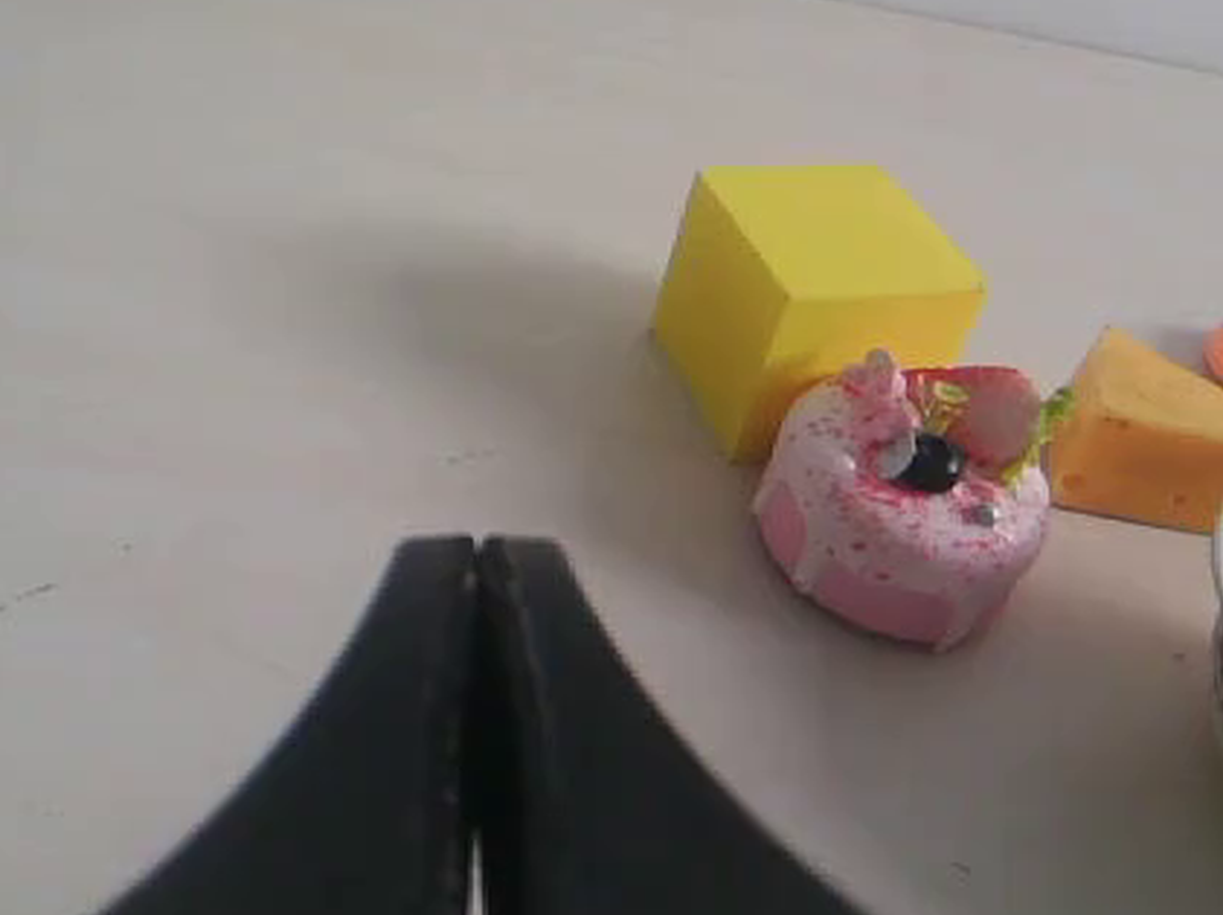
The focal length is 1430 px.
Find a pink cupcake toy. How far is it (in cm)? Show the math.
Pixel: (904, 495)
Edge pixels: (886, 637), (921, 369)
Size in pixels = √((921 − 886)² + (637 − 369)²) = 270 px
True size ≈ 6.5 cm
Distance = focal length × true size ÷ size in pixels = 1430 × 6.5 ÷ 270 = 34.4 cm
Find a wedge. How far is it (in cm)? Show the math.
Pixel: (1172, 434)
Edge pixels: (1130, 521), (1209, 379)
Size in pixels = √((1209 − 1130)² + (521 − 379)²) = 162 px
True size ≈ 4.6 cm
Distance = focal length × true size ÷ size in pixels = 1430 × 4.6 ÷ 162 = 40.6 cm
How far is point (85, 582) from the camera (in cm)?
33.0
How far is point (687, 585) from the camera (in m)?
0.354
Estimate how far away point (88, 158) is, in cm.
47.1
